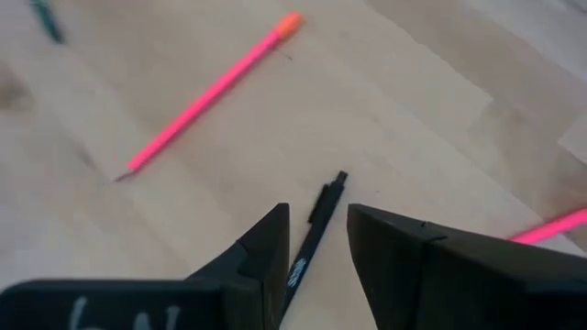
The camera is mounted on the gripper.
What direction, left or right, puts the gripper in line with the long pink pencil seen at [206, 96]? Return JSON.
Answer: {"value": "left"}
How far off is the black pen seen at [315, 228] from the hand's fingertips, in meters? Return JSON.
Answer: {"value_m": 0.102}
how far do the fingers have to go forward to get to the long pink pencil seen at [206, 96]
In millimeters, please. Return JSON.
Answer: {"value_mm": 139}
